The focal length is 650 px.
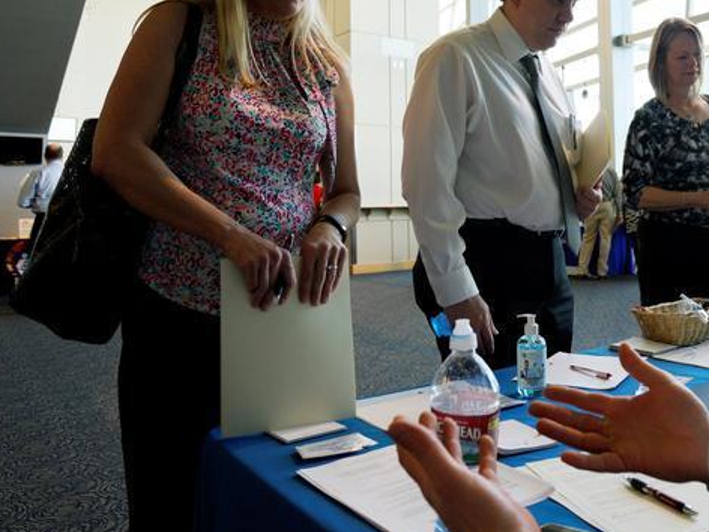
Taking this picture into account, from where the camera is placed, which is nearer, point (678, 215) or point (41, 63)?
point (678, 215)

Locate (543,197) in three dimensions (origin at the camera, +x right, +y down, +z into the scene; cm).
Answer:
(52, -19, 174)

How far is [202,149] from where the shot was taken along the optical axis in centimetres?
121

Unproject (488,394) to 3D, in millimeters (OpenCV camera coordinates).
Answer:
(208, 196, 1001)

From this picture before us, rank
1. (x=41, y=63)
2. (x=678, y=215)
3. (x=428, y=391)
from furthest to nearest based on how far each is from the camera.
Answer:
1. (x=41, y=63)
2. (x=678, y=215)
3. (x=428, y=391)

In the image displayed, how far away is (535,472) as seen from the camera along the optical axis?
93 cm

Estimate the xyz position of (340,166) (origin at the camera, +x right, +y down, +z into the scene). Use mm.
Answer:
(-29, -221, 1439)

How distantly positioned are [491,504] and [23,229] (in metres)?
10.9

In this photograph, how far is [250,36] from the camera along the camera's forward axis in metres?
1.28

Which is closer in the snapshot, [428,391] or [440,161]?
[428,391]

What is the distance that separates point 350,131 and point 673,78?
4.95 feet

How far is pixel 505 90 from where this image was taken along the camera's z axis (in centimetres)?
176

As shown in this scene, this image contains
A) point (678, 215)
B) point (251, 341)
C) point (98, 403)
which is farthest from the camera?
point (98, 403)

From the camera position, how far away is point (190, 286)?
1.22 meters

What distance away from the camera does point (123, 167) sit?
1156 millimetres

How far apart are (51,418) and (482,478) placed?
10.7 feet

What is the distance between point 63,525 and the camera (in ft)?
7.56

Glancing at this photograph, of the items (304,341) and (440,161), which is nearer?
(304,341)

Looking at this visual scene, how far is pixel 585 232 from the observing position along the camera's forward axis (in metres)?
8.30

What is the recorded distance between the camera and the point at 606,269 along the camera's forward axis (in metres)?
8.23

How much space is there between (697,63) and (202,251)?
1988 mm

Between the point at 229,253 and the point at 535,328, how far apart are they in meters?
0.64

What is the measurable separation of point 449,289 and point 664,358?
548 millimetres
